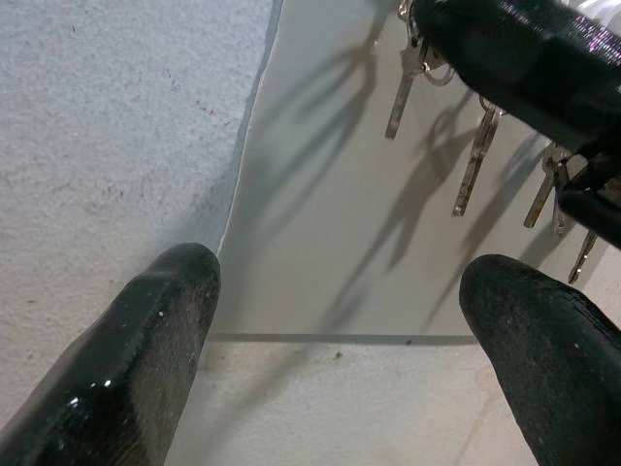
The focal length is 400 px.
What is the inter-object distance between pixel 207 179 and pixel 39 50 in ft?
0.240

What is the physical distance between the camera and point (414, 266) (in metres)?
0.241

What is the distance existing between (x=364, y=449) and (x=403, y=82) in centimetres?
27.3

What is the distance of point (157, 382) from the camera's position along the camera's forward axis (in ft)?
0.213

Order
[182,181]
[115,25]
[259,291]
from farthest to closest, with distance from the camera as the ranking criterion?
[259,291]
[182,181]
[115,25]

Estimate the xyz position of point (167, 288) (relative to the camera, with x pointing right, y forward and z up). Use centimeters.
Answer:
(-2.7, 7.3, -1.0)

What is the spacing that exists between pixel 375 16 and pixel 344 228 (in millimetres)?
101

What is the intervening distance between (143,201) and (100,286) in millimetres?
46

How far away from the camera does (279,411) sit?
25.8 centimetres

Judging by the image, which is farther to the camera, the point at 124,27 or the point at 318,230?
the point at 318,230

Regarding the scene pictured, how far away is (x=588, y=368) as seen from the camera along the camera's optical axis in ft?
0.203

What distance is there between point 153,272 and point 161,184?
0.099 m

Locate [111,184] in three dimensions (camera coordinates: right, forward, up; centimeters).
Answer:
(-8.4, 16.2, 2.1)

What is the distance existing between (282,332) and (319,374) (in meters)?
0.049

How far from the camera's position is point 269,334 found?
22.6cm

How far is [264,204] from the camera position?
18.8 cm

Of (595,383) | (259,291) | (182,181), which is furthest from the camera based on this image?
(259,291)

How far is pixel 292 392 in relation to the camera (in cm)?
25.5

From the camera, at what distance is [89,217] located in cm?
16.5

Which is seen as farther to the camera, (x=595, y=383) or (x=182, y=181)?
(x=182, y=181)

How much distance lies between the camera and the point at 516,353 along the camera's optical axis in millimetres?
80

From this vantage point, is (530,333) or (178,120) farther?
(178,120)

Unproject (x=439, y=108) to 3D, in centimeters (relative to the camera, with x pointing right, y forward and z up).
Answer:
(6.3, 19.9, 6.4)
